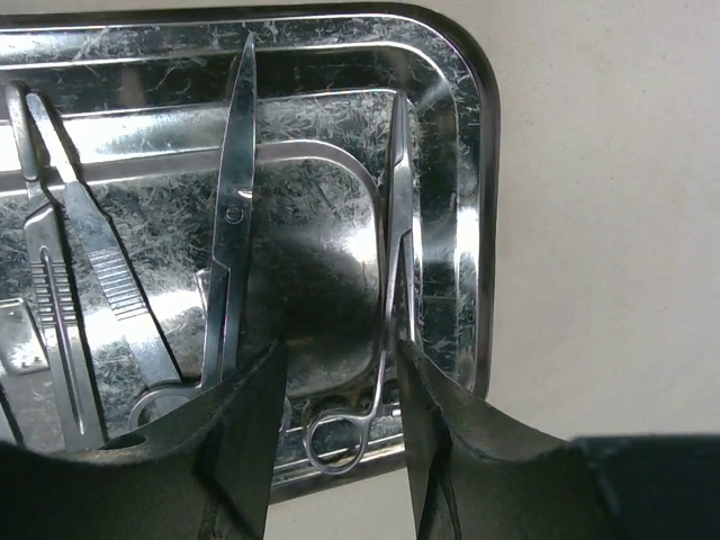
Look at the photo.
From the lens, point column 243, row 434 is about 3.5 in away.
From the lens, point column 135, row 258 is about 5.2 in away.
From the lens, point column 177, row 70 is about 4.6 in away.
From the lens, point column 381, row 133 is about 5.4 in away.
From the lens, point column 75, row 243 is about 5.0 in away.
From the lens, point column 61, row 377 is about 5.4 in away.
